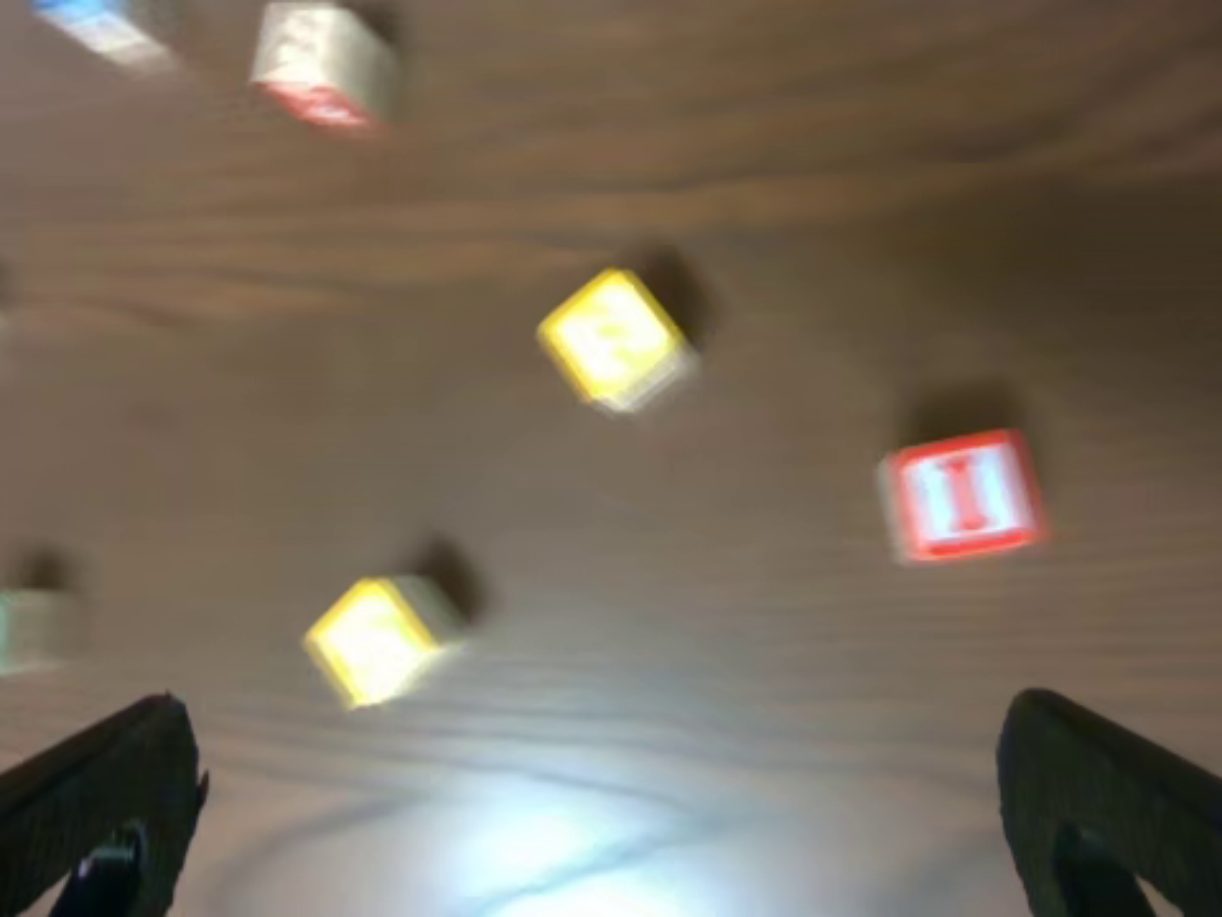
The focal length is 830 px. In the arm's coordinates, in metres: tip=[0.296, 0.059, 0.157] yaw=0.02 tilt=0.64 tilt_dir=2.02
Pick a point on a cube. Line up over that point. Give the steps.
Cube: at (958, 482)
Where the gripper would land: (752, 647)
Error right in the picture ≈ 0.057 m
Error up in the picture ≈ 0.045 m
Picture right, in the arm's axes = (cos(yaw), sin(yaw)) = (cos(0.02), sin(0.02)) = (1.000, 0.020)
Picture up, in the arm's axes = (-sin(yaw), cos(yaw)) = (-0.020, 1.000)
Move = error right × picture right + error up × picture up = 0.057 × (1.000, 0.020) + 0.045 × (-0.020, 1.000) = (0.056, 0.046) m
New position = tip + move = (0.296, 0.059) + (0.056, 0.046) = (0.352, 0.105) m
Length of the move = √(0.056² + 0.046²) = 0.072 m
Already lined up (within 0.02 m)? 0.072 ≥ 0.02, so no
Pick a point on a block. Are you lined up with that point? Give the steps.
Block: at (385, 632)
Where the gripper would land: (752, 647)
Error right in the picture ≈ -0.110 m
Error up in the picture ≈ 0.003 m
Picture right, in the arm's axes = (cos(yaw), sin(yaw)) = (cos(0.02), sin(0.02)) = (1.000, 0.020)
Picture up, in the arm's axes = (-sin(yaw), cos(yaw)) = (-0.020, 1.000)
Move = error right × picture right + error up × picture up = -0.110 × (1.000, 0.020) + 0.003 × (-0.020, 1.000) = (-0.110, 0.001) m
New position = tip + move = (0.296, 0.059) + (-0.110, 0.001) = (0.186, 0.060) m
Length of the move = √((-0.110)² + 0.001²) = 0.110 m
Lined up (within 0.02 m)? 0.110 ≥ 0.02, so no
